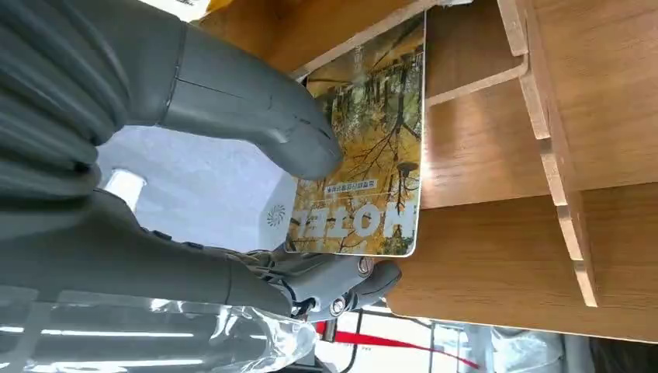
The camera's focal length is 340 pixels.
Measured from the camera, the point at column 489, row 297 is 170 mm away.
The point at column 546, row 300 and the point at column 597, row 352 sit about 518 mm from each other.
The distance separating the point at column 572, row 325 and the point at column 489, row 297 is roughly 35 mm.
The point at column 497, row 305 is at a depth of 166 mm.
Between the point at column 457, row 308 and the point at column 597, row 352, the one that comes first in depth is the point at column 457, row 308.
From the viewpoint of this photo, the point at column 572, row 325 is 145 mm away.
